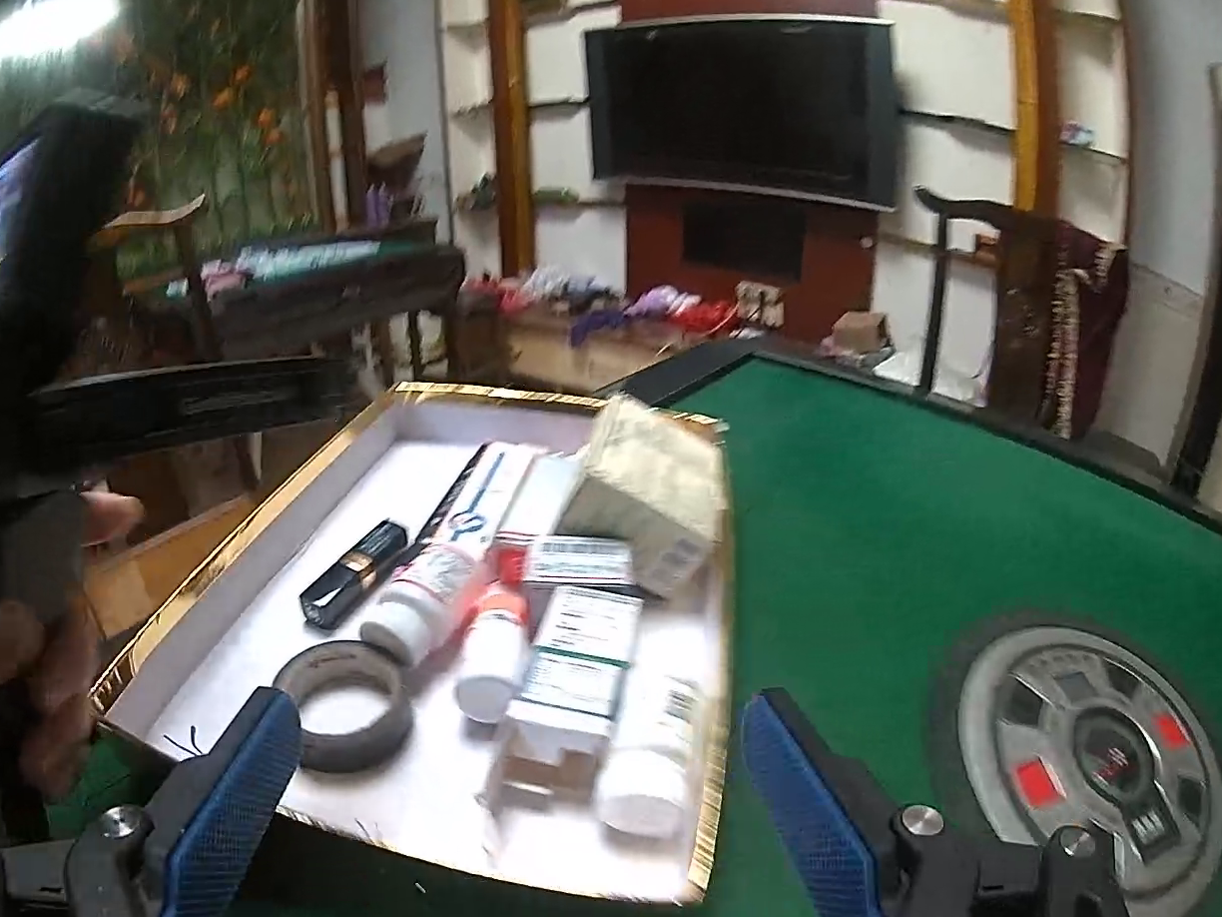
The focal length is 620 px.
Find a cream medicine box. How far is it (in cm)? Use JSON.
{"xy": [564, 709], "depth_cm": 20.9}
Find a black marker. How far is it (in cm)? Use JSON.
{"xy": [347, 583], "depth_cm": 29.3}
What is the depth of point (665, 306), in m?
2.38
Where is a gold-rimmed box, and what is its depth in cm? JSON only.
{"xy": [226, 632], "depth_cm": 27.7}
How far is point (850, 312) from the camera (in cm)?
196.8
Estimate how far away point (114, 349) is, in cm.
79.4
